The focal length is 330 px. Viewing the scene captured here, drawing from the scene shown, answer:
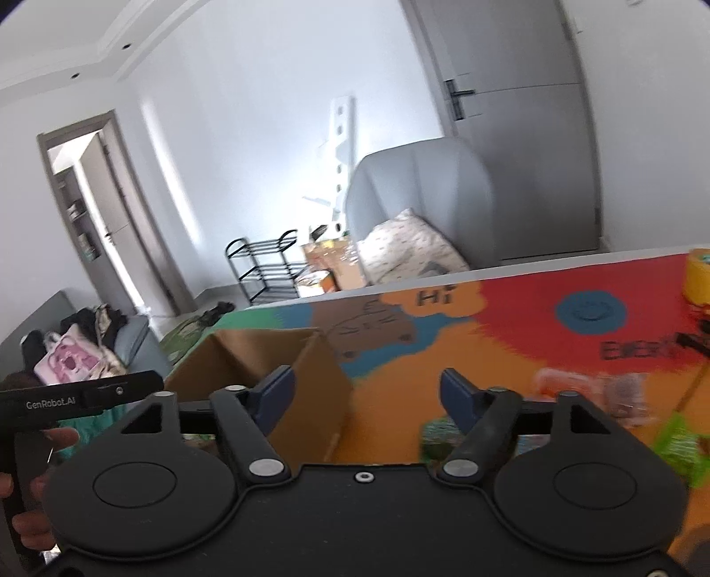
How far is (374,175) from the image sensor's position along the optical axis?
1042 mm

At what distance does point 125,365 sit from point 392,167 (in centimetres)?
155.1

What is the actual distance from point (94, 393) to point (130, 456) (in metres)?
0.148

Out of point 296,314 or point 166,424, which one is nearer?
point 166,424

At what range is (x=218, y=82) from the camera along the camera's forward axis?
182.9 centimetres

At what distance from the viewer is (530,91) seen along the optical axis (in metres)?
1.383

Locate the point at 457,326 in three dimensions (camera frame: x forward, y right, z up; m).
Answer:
(0.407, 0.117, -0.042)

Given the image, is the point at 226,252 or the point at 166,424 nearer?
the point at 166,424

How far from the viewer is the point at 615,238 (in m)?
1.424

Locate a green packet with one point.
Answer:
(679, 440)

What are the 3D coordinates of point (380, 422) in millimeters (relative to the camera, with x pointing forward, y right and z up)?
(313, 16, -129)

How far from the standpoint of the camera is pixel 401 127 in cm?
171.8

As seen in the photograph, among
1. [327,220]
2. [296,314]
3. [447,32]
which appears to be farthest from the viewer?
[327,220]

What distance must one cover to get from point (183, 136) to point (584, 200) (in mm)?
2878

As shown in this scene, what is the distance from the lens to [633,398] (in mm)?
198

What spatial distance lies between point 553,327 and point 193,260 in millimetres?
3050

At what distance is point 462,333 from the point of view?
1.287 feet

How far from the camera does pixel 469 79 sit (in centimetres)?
146.0
